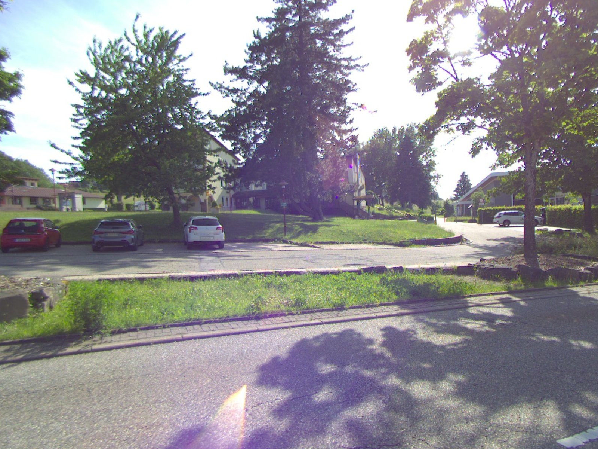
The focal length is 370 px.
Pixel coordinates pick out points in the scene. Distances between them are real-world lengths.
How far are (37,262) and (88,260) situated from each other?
1.42 meters

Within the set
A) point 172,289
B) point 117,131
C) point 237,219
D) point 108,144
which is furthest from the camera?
point 237,219

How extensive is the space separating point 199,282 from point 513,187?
83.5 ft

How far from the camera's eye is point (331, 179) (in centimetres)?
3036

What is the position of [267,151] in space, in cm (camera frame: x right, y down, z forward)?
(-247, -562, 2983)

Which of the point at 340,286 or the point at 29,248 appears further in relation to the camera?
the point at 29,248

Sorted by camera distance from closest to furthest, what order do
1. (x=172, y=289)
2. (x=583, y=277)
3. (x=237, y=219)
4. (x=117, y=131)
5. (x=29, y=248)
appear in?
(x=172, y=289), (x=583, y=277), (x=29, y=248), (x=117, y=131), (x=237, y=219)

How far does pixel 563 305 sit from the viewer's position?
6.69 m

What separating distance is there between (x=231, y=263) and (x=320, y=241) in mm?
9711

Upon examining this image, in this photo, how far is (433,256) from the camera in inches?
577

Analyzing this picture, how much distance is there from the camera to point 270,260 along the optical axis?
13.6 m

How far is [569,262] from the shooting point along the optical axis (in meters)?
10.0

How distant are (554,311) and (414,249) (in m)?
11.5

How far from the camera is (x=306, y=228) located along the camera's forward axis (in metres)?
24.9

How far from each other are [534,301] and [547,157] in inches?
794

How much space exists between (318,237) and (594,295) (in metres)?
15.7

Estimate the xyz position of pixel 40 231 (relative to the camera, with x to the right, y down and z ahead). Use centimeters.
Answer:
(-1130, 32, 1686)

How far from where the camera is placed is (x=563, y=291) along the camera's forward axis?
7899 mm

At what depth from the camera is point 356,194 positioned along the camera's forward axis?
196ft

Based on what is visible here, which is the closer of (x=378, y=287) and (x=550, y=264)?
(x=378, y=287)

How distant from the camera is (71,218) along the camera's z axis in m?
24.5

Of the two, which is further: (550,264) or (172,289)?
(550,264)

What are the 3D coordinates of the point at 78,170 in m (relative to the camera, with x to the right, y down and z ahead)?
(-12.56, -2.97, 21.83)
